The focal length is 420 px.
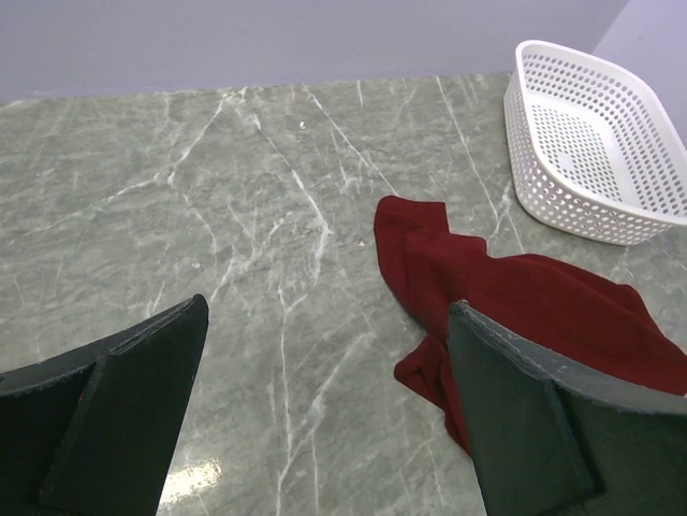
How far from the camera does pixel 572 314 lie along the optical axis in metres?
0.36

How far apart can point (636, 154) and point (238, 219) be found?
613 millimetres

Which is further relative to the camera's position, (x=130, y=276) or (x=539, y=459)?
(x=130, y=276)

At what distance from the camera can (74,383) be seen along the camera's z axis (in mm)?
78

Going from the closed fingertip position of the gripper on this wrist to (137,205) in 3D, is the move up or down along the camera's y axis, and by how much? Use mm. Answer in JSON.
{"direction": "up", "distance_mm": 75}

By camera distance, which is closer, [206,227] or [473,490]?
[473,490]

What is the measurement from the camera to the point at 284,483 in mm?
328

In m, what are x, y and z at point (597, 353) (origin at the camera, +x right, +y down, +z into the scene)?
(0.218, 0.079, 0.356)

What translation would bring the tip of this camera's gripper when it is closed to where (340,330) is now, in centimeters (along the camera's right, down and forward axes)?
(0.5, 5.0, 26.1)

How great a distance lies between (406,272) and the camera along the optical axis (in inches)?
17.59

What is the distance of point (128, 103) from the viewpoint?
1.702 feet

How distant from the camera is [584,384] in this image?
7.7 cm

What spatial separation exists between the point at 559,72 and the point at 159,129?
63.5cm

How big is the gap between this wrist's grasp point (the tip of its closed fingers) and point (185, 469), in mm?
248

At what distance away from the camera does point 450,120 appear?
64.4 cm

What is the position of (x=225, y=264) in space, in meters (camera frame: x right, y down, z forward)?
(-0.117, 0.004, 0.423)

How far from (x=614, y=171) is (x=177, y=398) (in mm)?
740

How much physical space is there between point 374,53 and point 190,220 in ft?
1.27

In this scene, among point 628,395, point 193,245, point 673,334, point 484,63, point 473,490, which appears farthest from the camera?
point 484,63

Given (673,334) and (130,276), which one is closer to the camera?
(130,276)

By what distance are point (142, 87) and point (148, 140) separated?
0.303 ft

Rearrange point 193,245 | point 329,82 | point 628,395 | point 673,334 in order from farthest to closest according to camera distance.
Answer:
1. point 329,82
2. point 673,334
3. point 193,245
4. point 628,395

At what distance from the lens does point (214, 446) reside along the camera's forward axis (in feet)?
1.09

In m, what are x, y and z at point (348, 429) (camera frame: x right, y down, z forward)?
(0.005, 0.145, 0.361)

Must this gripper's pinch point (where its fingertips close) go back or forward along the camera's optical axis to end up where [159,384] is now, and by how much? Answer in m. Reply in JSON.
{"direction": "back", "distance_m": 0.037}

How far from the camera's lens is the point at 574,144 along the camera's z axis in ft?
2.21

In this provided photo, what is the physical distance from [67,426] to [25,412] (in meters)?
0.01
